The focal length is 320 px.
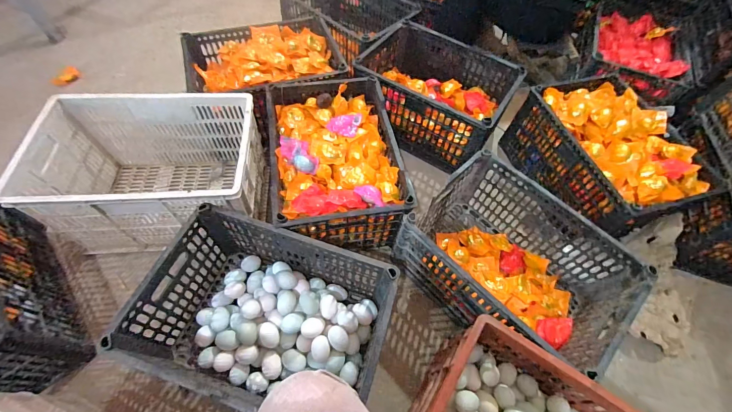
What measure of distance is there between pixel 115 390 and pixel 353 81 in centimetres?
94.0

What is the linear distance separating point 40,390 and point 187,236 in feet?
1.524

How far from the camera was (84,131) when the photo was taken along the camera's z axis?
824 millimetres

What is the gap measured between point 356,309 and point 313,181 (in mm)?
317

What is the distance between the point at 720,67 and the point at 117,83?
1.968 m

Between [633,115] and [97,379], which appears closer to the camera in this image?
[97,379]

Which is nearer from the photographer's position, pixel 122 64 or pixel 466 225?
pixel 466 225

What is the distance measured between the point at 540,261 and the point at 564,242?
0.073 m

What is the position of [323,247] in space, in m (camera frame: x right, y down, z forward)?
(-0.085, 0.082, 0.635)

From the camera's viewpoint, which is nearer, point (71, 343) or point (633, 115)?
point (71, 343)

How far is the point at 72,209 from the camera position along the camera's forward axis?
2.177ft

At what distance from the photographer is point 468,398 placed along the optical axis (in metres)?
0.575

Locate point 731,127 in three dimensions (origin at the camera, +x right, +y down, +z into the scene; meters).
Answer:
(0.950, -0.204, 0.826)

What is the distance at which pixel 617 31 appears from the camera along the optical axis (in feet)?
3.800

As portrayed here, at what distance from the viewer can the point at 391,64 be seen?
114.7 centimetres

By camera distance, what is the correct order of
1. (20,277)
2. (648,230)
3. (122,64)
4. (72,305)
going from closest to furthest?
(20,277) → (72,305) → (648,230) → (122,64)

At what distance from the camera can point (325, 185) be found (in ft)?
2.551

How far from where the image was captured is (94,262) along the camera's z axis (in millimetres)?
809

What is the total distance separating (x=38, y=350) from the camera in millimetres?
622

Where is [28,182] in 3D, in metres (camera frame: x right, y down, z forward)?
(-0.727, -0.052, 0.685)

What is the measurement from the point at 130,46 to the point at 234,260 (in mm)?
1013

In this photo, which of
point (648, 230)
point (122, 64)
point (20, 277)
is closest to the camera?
point (20, 277)

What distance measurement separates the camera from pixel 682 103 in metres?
1.014
